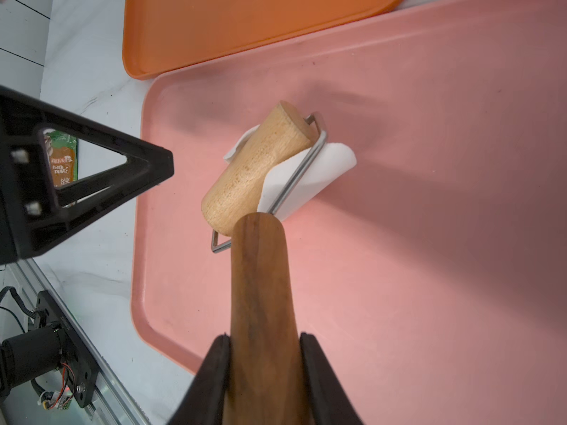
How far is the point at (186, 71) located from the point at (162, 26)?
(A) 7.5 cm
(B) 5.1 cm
A
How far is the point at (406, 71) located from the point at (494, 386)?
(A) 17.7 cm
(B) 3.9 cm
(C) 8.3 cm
A
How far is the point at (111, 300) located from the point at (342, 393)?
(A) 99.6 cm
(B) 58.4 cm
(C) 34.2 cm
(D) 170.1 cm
C
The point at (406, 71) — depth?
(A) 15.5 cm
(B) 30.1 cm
A
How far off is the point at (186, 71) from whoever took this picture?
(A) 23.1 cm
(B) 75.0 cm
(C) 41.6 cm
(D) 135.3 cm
A
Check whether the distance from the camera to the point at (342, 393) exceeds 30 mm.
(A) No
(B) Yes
B
